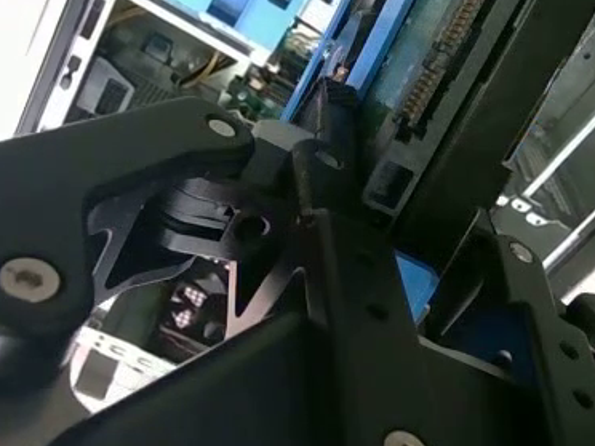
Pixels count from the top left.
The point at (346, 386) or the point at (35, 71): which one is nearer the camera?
The point at (346, 386)
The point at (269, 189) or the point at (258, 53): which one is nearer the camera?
The point at (269, 189)
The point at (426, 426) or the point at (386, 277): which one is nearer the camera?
The point at (426, 426)
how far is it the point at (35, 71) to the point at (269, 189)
29.2 centimetres
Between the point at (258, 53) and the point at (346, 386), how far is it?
30.8 centimetres
